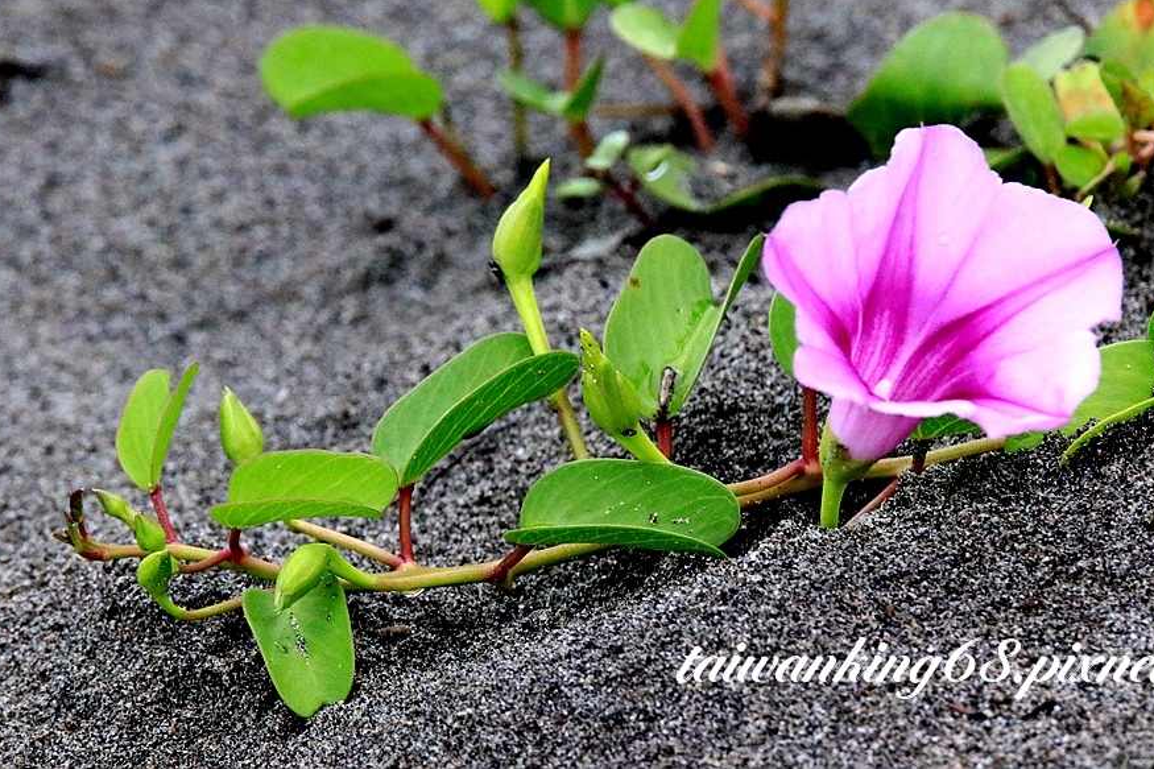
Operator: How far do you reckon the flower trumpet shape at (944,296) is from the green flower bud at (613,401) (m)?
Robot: about 0.058 m
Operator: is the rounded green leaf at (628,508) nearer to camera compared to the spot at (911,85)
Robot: yes
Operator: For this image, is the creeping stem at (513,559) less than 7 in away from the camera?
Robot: no
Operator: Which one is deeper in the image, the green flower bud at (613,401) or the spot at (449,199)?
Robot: the spot at (449,199)
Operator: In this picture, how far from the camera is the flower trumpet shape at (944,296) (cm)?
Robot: about 35.0 cm
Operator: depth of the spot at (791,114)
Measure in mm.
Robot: about 513 mm
